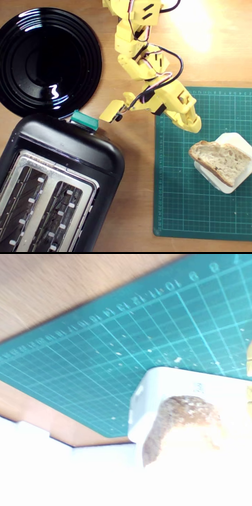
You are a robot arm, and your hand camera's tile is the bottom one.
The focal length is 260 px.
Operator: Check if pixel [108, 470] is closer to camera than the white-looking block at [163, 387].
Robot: no
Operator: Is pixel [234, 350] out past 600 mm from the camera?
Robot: no
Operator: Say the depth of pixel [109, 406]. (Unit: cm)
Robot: approximately 37.6 cm
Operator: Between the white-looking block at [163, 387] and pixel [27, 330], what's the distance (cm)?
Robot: approximately 14.6 cm
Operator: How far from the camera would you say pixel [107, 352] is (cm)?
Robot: approximately 26.5 cm
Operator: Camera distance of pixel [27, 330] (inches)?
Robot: approximately 9.7 in
